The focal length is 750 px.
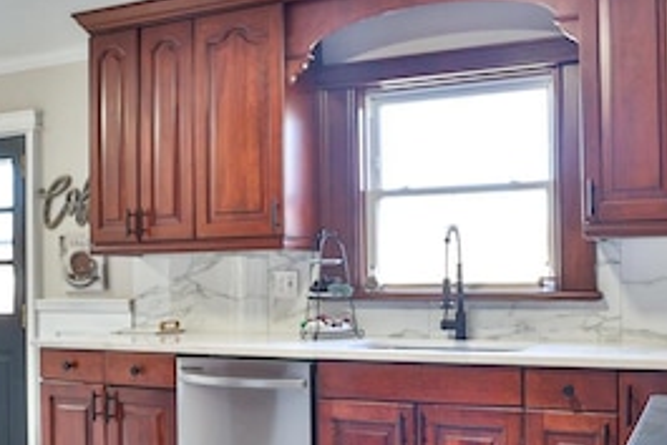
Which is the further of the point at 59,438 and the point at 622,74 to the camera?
the point at 59,438

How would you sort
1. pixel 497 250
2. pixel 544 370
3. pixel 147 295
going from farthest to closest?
pixel 147 295
pixel 497 250
pixel 544 370

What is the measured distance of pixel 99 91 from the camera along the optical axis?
12.0 feet

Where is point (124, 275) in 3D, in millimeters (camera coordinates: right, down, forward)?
(-1043, 287, 4005)

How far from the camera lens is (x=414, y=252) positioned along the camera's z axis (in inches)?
128

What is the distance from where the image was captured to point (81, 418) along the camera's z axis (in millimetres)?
3214

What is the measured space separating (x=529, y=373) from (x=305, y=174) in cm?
139

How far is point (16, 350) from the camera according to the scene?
4.32 m

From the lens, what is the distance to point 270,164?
3.17 m

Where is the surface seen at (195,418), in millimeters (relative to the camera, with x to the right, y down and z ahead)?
(-511, 755, 2893)

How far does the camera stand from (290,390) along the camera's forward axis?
2708 mm

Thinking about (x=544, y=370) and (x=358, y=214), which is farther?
(x=358, y=214)

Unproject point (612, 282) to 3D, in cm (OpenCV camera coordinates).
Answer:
(109, 24, 278)

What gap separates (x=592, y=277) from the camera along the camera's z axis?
2818 millimetres

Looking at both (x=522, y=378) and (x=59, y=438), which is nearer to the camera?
(x=522, y=378)

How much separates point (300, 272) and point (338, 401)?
3.11 ft

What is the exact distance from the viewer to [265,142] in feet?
10.4

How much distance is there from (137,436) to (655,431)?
2344 millimetres

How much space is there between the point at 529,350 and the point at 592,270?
0.55m

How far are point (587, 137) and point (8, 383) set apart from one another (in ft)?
11.2

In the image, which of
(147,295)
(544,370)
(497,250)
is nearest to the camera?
(544,370)

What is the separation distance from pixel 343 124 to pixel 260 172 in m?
0.45

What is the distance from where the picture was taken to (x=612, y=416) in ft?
7.27
